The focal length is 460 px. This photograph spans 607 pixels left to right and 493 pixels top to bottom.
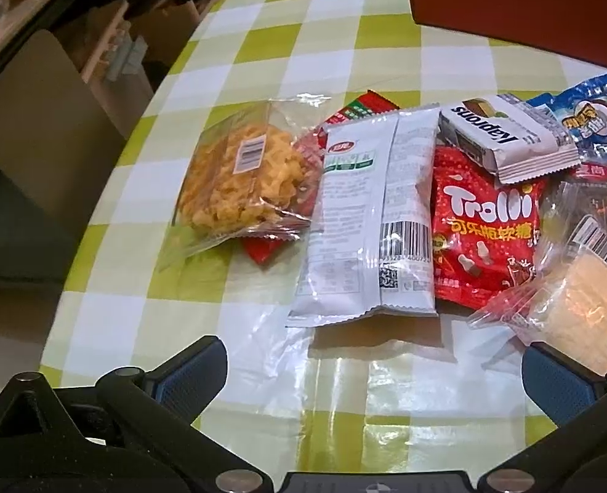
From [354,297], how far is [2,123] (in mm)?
269

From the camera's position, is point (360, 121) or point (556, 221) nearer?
point (556, 221)

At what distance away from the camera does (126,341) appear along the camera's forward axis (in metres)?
0.27

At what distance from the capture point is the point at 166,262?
29.0cm

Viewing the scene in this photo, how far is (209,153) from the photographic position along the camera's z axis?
284 millimetres

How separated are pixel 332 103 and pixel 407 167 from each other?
0.12 meters

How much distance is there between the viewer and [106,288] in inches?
11.52

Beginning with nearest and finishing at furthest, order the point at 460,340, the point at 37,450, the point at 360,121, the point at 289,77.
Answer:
the point at 37,450
the point at 460,340
the point at 360,121
the point at 289,77

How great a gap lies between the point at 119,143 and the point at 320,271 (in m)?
0.28

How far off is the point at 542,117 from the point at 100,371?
1.020 feet

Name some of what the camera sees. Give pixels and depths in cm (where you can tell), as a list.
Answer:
- checked table (268, 27): 40.7 cm
- blue packet (600, 122): 23.5 cm
- white packet (372, 217): 22.2 cm
- clear-wrapped cake (600, 316)
- red Trolli bag (486, 229): 22.6 cm
- empty red box (575, 2): 25.4 cm

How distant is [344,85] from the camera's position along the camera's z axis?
1.089 ft

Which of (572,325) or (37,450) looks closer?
(37,450)

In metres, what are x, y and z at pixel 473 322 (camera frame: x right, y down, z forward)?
(0.085, 0.039, 0.219)

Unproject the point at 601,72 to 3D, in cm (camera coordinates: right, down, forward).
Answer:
(22.2, -13.5, 27.9)

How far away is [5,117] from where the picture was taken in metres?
0.27

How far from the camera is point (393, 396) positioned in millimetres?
212

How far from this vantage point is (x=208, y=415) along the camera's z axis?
232 mm
